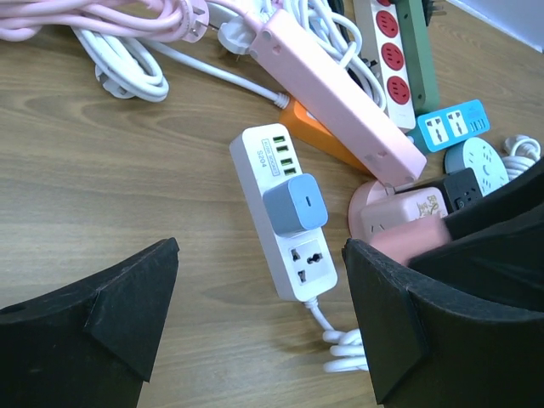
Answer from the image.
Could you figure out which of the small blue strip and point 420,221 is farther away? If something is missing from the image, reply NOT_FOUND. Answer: the small blue strip
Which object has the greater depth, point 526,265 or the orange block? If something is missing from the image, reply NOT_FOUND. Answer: the orange block
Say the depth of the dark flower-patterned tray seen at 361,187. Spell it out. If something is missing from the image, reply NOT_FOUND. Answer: NOT_FOUND
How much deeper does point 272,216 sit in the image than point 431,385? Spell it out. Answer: twenty centimetres
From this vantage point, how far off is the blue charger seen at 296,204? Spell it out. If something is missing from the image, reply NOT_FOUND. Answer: twenty-five centimetres
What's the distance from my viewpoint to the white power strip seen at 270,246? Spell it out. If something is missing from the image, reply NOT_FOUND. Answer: twenty-nine centimetres
